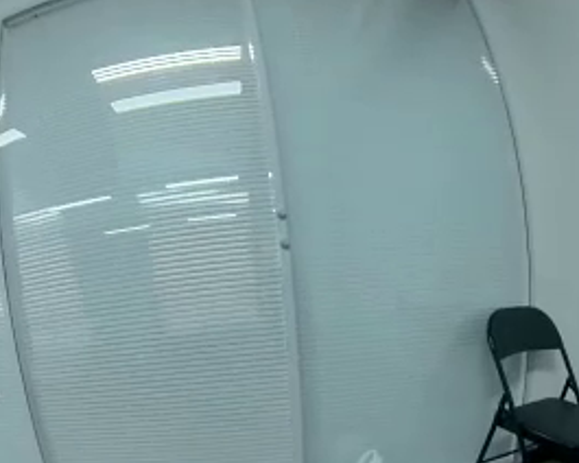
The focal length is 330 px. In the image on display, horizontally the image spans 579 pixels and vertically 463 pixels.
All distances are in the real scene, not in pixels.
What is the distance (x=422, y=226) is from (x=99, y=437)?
5.049 feet

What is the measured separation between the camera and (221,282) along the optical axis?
1160 mm

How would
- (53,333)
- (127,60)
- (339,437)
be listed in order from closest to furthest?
(53,333)
(339,437)
(127,60)

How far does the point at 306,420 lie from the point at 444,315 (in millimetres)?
699

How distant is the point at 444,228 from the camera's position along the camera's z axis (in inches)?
53.27

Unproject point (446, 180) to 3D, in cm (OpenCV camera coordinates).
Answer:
(63.1, -22.9, 138.8)

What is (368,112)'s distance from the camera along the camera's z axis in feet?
4.50

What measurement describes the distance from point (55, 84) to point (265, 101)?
33.08 inches

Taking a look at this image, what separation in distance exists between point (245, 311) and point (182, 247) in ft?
1.06

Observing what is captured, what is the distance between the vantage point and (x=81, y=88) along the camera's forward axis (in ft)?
3.96

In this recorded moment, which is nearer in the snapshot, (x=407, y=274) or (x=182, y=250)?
(x=182, y=250)

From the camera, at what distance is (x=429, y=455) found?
1.20 m

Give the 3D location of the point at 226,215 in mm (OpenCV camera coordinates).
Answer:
(-222, -63, 1205)

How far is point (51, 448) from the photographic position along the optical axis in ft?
3.01

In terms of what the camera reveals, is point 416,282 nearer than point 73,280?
No

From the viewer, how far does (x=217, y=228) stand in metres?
1.19

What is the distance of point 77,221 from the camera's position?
1.11 meters

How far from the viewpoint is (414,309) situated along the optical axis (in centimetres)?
127.8

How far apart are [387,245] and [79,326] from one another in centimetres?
120.6

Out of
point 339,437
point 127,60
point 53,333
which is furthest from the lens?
point 127,60

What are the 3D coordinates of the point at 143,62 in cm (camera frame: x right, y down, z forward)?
(-53.2, -70.2, 126.4)

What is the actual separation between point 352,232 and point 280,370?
576 millimetres

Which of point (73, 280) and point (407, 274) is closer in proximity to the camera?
point (73, 280)
